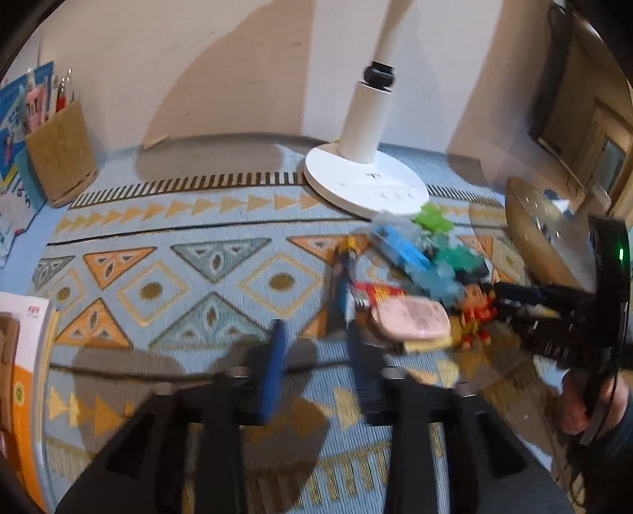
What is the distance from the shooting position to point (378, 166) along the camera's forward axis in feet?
0.94

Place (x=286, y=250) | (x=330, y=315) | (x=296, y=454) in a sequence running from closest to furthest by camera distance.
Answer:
(x=296, y=454) → (x=330, y=315) → (x=286, y=250)

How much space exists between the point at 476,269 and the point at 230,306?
8.10 inches

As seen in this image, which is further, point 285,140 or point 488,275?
point 285,140

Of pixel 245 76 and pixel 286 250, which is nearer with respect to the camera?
pixel 286 250

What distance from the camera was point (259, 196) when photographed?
0.762 ft

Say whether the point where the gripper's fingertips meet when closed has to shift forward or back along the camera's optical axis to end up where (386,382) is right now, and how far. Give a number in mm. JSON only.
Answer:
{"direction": "back", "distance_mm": 55}

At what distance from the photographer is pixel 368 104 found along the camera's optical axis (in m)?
0.23

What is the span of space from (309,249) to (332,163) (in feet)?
0.42

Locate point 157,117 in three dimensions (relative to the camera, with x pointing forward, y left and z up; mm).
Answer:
(236, 215, 201)

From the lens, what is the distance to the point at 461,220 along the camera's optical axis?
281mm

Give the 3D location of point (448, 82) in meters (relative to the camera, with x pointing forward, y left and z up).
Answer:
(0.260, -0.212, 0.287)

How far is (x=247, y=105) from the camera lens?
26.4 centimetres

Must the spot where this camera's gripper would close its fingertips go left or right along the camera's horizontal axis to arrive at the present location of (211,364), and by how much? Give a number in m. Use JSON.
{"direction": "left", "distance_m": 0.062}

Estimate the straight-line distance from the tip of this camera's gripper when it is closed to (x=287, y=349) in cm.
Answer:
2.8

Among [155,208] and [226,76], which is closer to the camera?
[155,208]

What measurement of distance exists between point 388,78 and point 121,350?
1.142ft

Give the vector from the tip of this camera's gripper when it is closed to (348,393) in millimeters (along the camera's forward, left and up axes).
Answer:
(1, -21, -44)

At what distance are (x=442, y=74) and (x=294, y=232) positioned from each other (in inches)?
13.50

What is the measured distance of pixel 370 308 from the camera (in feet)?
0.53

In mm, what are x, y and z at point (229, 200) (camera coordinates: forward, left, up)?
(221, 82, 62)

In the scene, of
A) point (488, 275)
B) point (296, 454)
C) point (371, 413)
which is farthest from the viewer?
point (488, 275)

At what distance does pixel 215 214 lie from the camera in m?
0.21

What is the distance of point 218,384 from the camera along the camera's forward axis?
0.234 ft

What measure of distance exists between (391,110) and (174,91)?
0.31 metres

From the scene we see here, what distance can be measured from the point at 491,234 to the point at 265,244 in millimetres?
309

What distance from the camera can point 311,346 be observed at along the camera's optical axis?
148 millimetres
